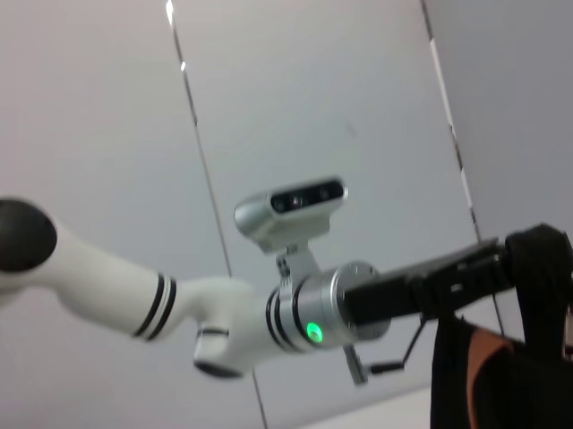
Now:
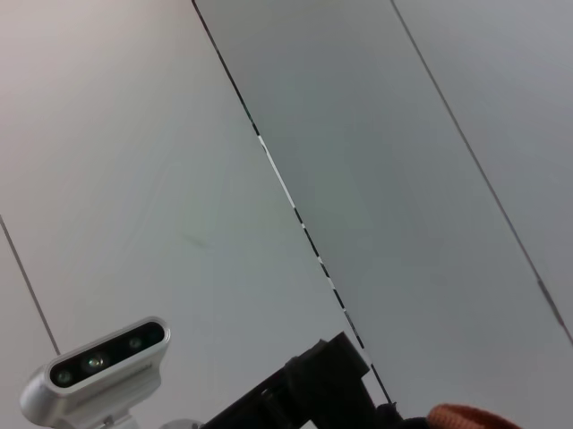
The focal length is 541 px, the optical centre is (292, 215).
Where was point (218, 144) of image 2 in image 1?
[383, 31]
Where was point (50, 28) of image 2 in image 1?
out of view
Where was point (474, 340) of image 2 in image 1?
out of view
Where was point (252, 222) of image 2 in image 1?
[399, 115]
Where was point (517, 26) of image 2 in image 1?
out of view
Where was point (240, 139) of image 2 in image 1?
[405, 30]
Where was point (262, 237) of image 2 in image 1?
[406, 132]
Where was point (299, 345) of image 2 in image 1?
[418, 242]
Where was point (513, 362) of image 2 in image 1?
out of view
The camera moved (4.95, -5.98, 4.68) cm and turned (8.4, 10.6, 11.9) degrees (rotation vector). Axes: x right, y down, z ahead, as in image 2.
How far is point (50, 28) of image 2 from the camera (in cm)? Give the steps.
Same point in image 1: out of view, so can't triangulate
Depth by eye ≈ 84.5 cm
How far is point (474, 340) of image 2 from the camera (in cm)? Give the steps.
Same point in image 1: out of view, so can't triangulate
Depth by eye ≈ 70.8 cm
